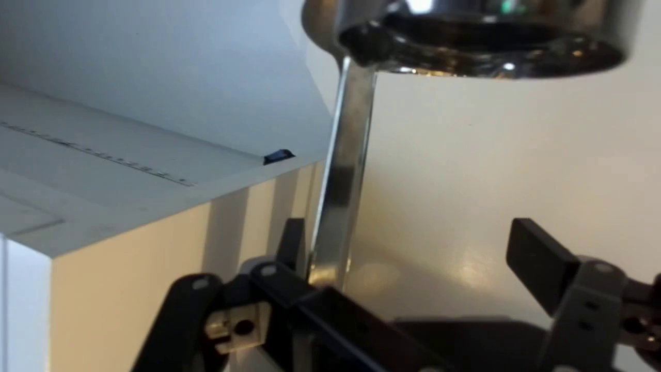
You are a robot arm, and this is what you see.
From where the picture was taken, pixel (271, 211) is about 26 cm away.
The range from the camera to pixel (229, 159) is 40 cm.
From the pale panel @ (119, 274) to the wall @ (491, 170) it is 33 cm.
Measured point to point, pixel (559, 293) and pixel (330, 312) are 8 cm apart.
The wall @ (491, 170) appears at a camera distance of 37 cm.
